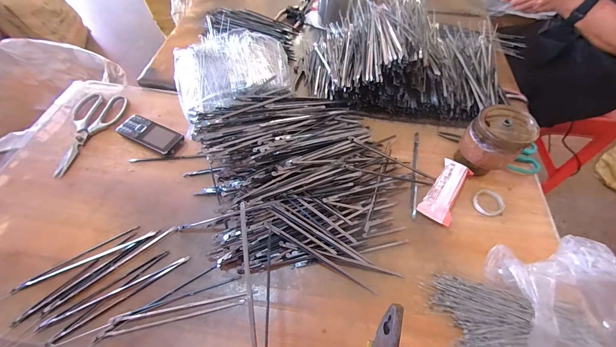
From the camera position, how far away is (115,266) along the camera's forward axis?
0.38 m

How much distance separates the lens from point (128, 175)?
460 millimetres

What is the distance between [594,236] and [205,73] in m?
1.51

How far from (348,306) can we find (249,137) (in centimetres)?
28.6

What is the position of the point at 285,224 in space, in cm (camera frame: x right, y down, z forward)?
(-3.3, 7.7, 39.1)

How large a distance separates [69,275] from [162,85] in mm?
392

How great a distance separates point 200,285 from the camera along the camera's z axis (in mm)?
373

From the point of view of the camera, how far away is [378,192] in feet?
1.45

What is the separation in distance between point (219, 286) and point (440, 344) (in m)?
0.31

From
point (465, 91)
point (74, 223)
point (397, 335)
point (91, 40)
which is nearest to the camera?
point (397, 335)

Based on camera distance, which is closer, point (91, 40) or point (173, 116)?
point (173, 116)

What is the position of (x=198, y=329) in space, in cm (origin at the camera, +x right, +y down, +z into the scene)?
(-14.5, 20.6, 34.6)

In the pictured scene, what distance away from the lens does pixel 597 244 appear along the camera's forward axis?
1.074ft

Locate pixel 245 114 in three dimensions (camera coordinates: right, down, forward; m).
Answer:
(-0.104, -0.096, 0.431)

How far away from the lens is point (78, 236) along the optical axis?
0.41 meters

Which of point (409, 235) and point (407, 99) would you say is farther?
point (407, 99)

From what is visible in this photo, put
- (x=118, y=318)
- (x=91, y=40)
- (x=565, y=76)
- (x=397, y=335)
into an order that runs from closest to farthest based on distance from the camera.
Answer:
(x=397, y=335)
(x=118, y=318)
(x=565, y=76)
(x=91, y=40)

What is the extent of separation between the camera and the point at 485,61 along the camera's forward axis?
55.4 centimetres

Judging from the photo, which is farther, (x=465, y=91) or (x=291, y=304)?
(x=465, y=91)

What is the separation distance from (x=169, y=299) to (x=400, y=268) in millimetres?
333

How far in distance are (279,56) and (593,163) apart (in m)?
1.62

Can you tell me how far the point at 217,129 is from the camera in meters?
0.40

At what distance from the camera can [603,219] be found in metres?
1.20
